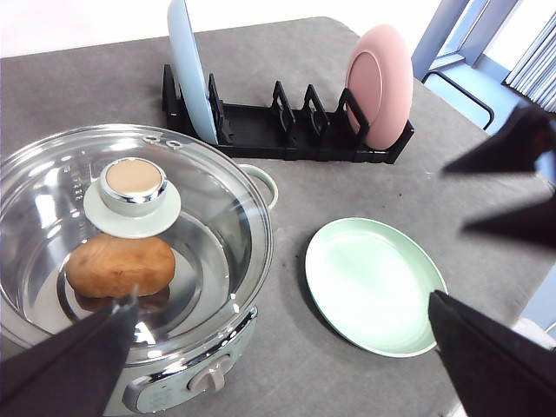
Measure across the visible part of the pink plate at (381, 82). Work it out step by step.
True size ≈ 19.5 cm
Edge pixels: (379, 25), (379, 149)
Size in the image = 149 - 25 = 124 px
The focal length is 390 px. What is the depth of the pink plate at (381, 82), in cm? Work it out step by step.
Distance from the camera = focal length * true size / size in the image = 390 * 19.5 / 124 = 61.3 cm
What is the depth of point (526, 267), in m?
0.66
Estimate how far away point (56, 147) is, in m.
0.37
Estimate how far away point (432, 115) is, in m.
0.91
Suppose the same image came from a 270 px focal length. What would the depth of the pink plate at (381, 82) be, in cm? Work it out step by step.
Distance from the camera = focal length * true size / size in the image = 270 * 19.5 / 124 = 42.5 cm
